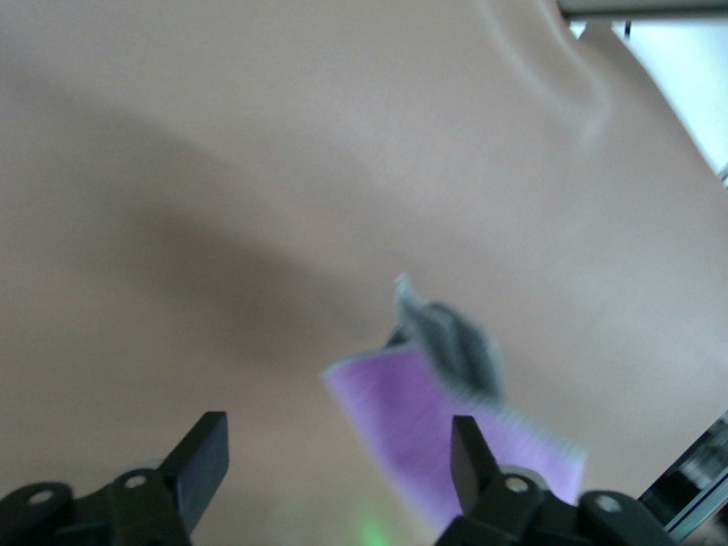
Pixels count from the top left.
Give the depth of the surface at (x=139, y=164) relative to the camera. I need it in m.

0.420

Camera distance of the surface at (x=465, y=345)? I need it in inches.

10.5

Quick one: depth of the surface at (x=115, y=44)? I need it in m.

0.372

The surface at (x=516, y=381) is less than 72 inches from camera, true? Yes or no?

yes

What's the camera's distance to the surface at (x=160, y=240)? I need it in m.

0.460

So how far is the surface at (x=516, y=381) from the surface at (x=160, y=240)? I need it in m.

0.631

